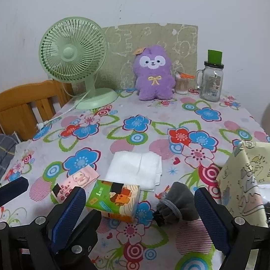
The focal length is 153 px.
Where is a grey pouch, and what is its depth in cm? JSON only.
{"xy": [175, 205], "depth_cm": 17.7}
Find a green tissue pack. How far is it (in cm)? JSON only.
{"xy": [113, 198], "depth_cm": 20.5}
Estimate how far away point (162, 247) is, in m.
0.170
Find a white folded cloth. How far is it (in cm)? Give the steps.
Location: (136, 168)
Edges: (111, 161), (161, 174)
Size in pixels = sqrt((161 - 111)^2 + (174 - 161)^2) = 52 px
Actual size ≈ 9.1 cm
Depth = focal length * actual size / size in pixels = 153 * 9.1 / 52 = 26.8 cm
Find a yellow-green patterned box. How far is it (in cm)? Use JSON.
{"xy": [249, 173], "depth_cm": 13.1}
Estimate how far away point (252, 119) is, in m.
0.395
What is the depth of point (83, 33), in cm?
30.7
